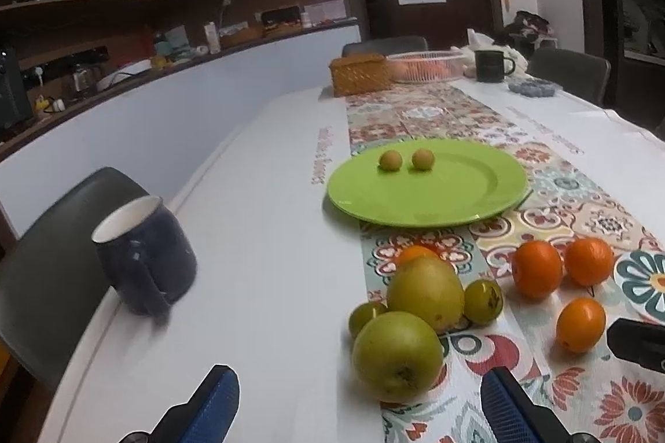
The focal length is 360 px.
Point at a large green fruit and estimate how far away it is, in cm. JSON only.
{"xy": [397, 358], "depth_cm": 17.2}
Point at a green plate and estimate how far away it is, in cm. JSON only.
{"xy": [474, 180], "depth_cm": 37.8}
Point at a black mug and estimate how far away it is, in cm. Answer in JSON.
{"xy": [143, 246], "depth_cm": 26.0}
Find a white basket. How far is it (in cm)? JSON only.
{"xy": [413, 66], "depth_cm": 88.8}
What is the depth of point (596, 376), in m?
0.178
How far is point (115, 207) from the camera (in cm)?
44.5
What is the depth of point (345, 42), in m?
1.669
